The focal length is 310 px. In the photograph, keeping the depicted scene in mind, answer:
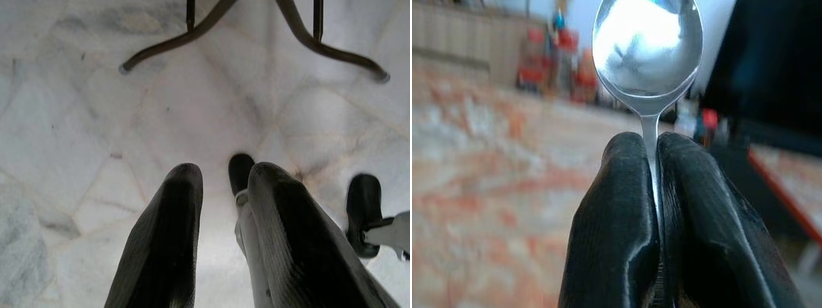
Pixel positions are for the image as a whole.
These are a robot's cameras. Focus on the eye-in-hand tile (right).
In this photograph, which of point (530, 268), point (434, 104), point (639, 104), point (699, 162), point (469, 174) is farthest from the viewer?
point (434, 104)

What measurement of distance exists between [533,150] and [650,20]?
42.8 cm

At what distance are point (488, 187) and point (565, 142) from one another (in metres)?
0.207

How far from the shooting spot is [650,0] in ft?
0.376

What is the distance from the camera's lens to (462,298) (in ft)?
0.774

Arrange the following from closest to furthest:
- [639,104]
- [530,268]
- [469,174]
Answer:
1. [639,104]
2. [530,268]
3. [469,174]

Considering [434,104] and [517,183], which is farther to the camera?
[434,104]

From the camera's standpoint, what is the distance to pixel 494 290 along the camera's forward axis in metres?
0.250

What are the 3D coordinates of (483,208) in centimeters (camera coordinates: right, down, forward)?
(-15.0, 6.2, 34.3)

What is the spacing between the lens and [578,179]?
1.493 feet

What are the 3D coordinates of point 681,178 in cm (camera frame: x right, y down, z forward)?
(1.4, 0.5, 7.0)

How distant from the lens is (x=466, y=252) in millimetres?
279

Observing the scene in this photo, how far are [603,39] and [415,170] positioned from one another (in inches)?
14.65

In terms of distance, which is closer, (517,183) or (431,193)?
(431,193)

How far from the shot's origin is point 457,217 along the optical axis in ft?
1.046

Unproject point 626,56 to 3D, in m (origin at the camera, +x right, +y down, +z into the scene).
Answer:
(0.003, -0.036, 0.116)

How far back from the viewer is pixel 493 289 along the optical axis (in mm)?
250

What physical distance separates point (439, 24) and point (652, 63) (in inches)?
45.02

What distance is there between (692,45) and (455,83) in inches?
32.68

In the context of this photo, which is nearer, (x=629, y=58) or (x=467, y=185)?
(x=629, y=58)

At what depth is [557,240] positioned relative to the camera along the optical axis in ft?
1.064

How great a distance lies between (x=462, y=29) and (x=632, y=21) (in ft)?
3.577

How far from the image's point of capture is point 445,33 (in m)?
1.012
